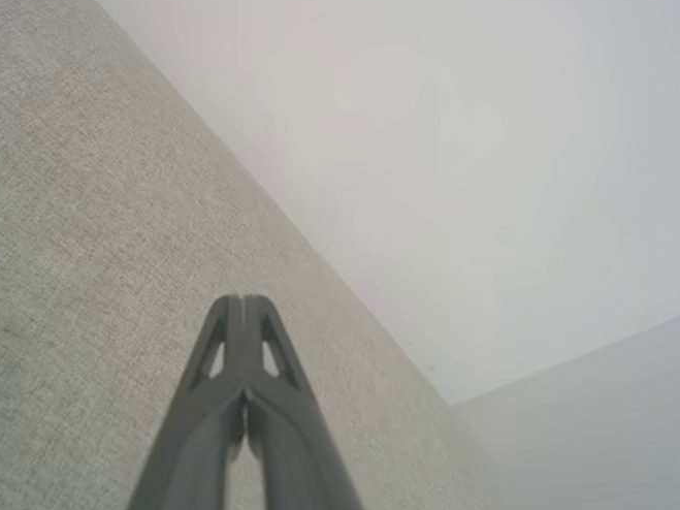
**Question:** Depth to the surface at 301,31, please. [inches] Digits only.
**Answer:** 21.8

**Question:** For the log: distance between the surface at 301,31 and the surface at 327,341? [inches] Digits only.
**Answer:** 14.3

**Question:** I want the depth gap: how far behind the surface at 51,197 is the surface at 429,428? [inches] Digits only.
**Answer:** 9.9

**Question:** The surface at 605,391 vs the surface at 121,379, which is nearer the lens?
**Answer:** surface at 121,379

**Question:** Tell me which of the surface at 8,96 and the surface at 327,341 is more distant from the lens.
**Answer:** surface at 327,341

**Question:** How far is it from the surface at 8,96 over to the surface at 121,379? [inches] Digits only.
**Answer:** 5.9

